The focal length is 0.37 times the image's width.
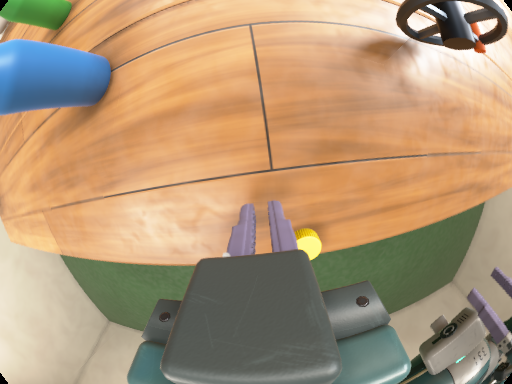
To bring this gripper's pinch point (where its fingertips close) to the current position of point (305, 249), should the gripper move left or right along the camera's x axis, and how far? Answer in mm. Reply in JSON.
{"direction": "right", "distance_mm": 46}

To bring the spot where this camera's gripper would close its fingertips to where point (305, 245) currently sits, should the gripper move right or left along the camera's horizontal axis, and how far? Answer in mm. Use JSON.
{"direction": "right", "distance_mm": 45}

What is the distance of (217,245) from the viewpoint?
0.661ft

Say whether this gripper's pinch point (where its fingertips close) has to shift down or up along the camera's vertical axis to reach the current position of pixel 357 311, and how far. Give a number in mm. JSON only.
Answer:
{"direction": "down", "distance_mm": 20}

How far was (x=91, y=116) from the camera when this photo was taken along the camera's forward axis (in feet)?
0.484

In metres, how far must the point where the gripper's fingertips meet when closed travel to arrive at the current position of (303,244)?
0.057

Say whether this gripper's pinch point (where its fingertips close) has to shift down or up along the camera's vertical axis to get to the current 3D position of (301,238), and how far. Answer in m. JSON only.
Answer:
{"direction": "down", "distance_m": 0.029}

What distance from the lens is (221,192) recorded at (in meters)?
0.179

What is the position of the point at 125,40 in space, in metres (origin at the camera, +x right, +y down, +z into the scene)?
(-0.138, -0.161, 0.119)

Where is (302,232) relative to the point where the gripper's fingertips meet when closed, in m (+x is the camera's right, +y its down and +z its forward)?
(0.042, 0.024, 0.017)

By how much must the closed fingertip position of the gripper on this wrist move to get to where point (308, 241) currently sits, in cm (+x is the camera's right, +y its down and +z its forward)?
(4.7, 3.3, 1.1)

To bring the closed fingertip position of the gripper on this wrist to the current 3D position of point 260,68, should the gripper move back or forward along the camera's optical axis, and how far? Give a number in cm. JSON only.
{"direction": "back", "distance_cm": 3.0}

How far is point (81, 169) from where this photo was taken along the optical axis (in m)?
0.170

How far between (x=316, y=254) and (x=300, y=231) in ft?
0.103

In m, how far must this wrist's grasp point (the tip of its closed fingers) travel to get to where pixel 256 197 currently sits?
0.017

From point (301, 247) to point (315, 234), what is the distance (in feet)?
0.068

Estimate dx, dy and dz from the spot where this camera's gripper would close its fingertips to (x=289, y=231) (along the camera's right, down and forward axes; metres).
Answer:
(0.016, 0.008, -0.054)

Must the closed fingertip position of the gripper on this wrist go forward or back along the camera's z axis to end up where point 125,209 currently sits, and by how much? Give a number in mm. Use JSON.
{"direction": "forward", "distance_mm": 21}

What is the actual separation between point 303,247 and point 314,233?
0.019 metres

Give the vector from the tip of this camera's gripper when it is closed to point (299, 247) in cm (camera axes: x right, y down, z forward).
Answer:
(3.9, 3.9, 1.4)
